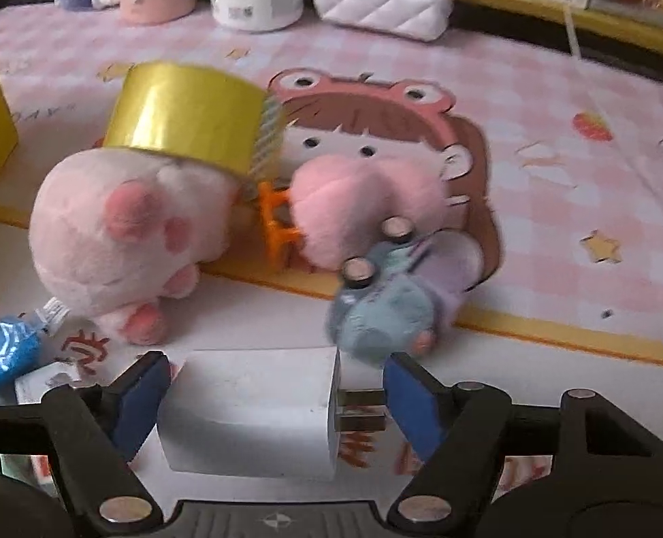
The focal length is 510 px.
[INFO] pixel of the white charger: (252, 412)
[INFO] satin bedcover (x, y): Can't see any satin bedcover.
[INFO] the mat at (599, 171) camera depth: 31 cm.
